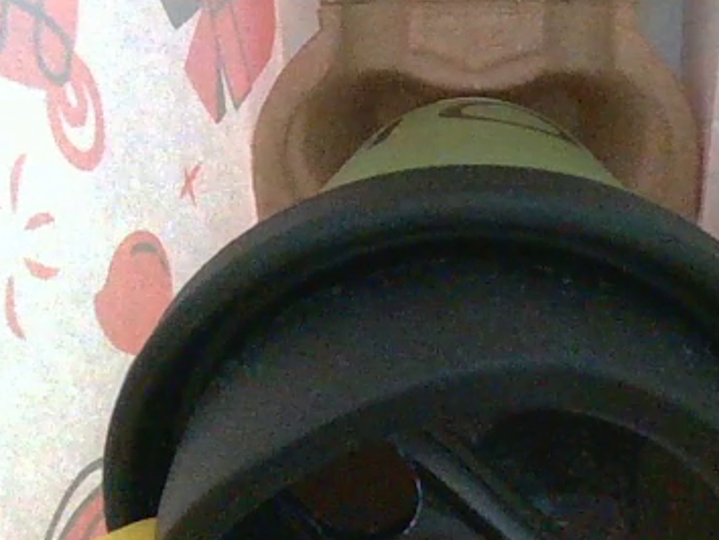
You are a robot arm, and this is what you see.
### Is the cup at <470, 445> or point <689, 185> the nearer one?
the cup at <470, 445>

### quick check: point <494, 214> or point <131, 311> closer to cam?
point <494, 214>

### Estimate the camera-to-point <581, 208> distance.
3 inches

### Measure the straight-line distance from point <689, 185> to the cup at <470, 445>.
5 inches

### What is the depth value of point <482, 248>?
3 inches

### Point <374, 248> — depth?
3 inches

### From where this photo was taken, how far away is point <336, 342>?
3 inches

